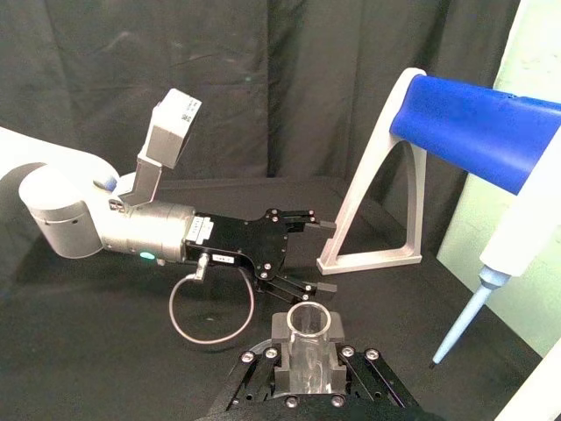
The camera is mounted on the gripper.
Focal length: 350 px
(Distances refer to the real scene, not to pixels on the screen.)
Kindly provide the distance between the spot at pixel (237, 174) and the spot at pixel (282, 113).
approximately 6.7 inches
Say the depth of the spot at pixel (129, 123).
approximately 27.3 inches
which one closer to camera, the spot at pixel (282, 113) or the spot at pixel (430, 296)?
the spot at pixel (430, 296)
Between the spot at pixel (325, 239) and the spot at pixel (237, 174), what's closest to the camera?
the spot at pixel (325, 239)
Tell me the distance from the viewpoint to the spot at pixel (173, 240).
approximately 12.8 inches
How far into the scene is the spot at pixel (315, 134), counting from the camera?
approximately 30.8 inches
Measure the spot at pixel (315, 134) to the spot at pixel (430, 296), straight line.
approximately 17.4 inches
